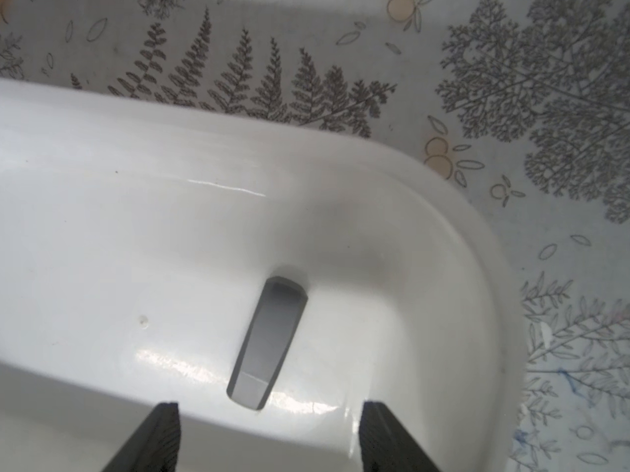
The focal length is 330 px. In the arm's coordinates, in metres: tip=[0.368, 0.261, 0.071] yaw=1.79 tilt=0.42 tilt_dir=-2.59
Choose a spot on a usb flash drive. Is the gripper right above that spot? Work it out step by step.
Usb flash drive: pixel (267, 343)
Where the gripper would land: (287, 350)
Offset right in the picture ≈ -0.009 m
Offset up in the picture ≈ 0.003 m
Picture right, in the arm's axes = (cos(yaw), sin(yaw)) = (cos(1.79), sin(1.79)) = (-0.217, 0.976)
Picture up, in the arm's axes = (-sin(yaw), cos(yaw)) = (-0.976, -0.217)
Move = offset right × picture right + offset up × picture up = -0.009 × (-0.217, 0.976) + 0.003 × (-0.976, -0.217) = (-0.001, -0.009) m
New position = tip + move = (0.368, 0.261) + (-0.001, -0.009) = (0.367, 0.252) m
Distance to move = √((-0.001)² + (-0.009)²) = 0.009 m
Lined up (within 0.02 m)? 0.009 < 0.02, so yes
